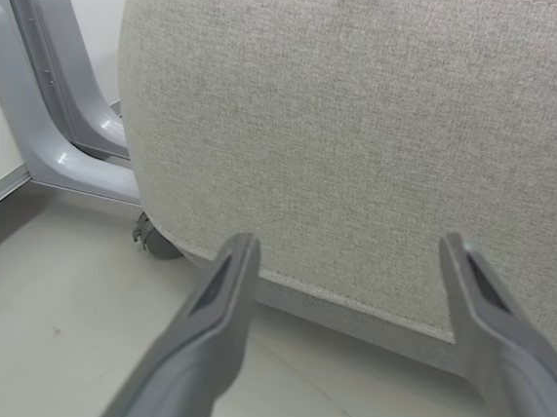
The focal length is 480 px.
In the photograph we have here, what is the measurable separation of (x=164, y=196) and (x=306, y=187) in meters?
0.130

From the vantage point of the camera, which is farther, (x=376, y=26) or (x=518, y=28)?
(x=376, y=26)

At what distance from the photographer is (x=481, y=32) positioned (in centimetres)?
20.9

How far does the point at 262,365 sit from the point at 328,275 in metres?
0.160

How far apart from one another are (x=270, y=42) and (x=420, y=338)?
22.0 cm

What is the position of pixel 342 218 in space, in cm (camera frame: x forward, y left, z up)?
(28.8, -3.9, -0.6)

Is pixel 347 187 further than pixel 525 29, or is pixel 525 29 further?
pixel 347 187

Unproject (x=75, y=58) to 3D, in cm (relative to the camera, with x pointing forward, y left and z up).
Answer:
(57.2, 22.3, 16.7)

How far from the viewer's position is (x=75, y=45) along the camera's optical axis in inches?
22.37

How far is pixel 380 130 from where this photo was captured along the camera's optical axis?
0.806 ft

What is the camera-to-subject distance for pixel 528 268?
0.242m

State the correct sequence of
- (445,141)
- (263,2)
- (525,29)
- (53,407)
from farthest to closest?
(53,407) → (263,2) → (445,141) → (525,29)

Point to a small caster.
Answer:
[156, 239]

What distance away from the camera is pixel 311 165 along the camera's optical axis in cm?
27.8

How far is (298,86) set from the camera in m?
0.260

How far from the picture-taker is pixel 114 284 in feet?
1.742

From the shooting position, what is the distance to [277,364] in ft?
1.447

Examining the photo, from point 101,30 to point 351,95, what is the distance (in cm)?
46.2
